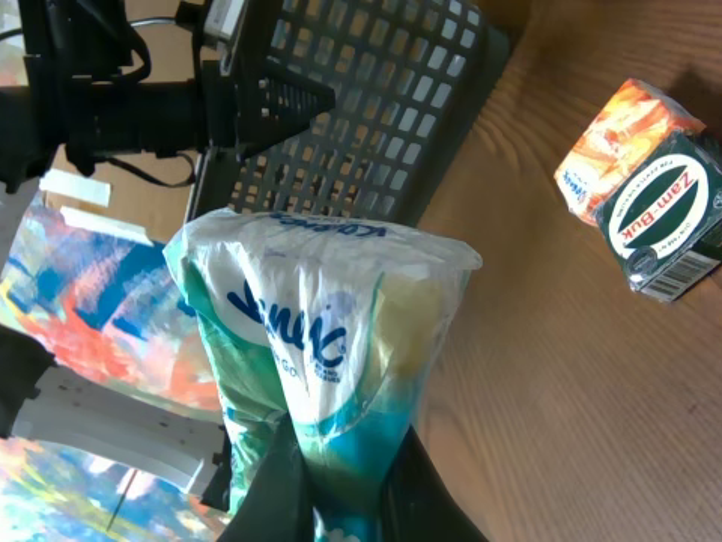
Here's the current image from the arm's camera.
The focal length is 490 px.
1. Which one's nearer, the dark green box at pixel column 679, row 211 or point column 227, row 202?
the dark green box at pixel column 679, row 211
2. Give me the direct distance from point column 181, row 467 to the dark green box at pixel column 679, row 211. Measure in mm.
474 mm
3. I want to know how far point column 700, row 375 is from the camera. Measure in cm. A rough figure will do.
23 cm
